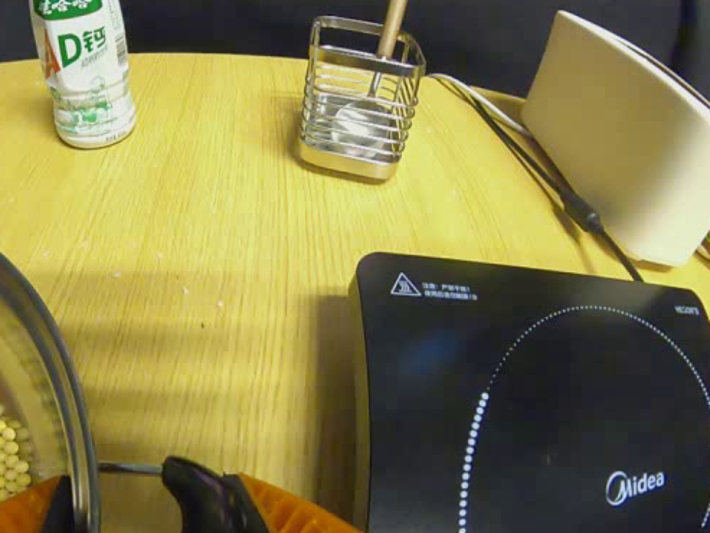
nearer of the surface at (272, 25) and the wooden table seen at (202, 228): the wooden table seen at (202, 228)
camera-to-spoon seen at (396, 12) distance: 33.5 cm
depth reading for the drink bottle seen at (75, 41): 23.6 cm
